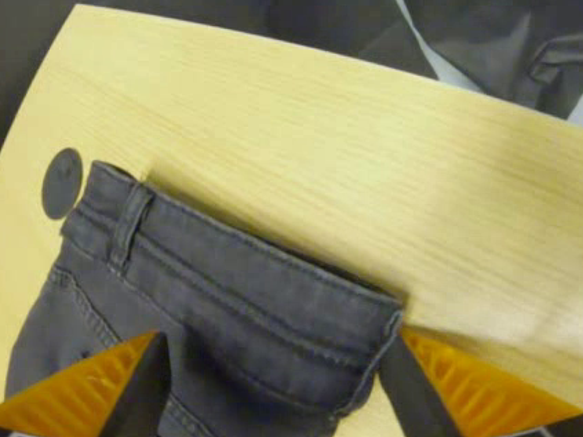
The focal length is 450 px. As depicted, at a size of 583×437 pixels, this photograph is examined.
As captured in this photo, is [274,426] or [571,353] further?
[274,426]

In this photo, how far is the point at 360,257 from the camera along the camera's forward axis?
0.514 ft

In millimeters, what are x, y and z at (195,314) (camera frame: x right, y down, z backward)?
(-37, 44, -168)

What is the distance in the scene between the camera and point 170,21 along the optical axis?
0.250m

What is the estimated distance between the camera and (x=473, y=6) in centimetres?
66.0

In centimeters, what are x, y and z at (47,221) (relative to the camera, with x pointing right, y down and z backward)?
(-17.5, 0.7, -28.4)

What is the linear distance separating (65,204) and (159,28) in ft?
0.492

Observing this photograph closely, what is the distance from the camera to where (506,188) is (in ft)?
0.431

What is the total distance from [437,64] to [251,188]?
31.16 inches

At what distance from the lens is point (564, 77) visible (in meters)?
0.745

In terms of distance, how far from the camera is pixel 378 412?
13.9cm

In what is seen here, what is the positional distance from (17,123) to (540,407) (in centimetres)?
43.8

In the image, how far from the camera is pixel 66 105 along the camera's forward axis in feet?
0.976

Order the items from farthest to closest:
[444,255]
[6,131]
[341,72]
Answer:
1. [6,131]
2. [341,72]
3. [444,255]

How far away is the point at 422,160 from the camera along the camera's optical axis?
5.87 inches

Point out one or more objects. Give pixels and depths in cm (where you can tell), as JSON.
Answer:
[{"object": "light wooden table", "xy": [560, 218], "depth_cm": 12.0}, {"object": "waistband", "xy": [229, 252]}]

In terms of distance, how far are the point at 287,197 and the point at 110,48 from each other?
0.210m

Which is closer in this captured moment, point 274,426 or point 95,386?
point 95,386
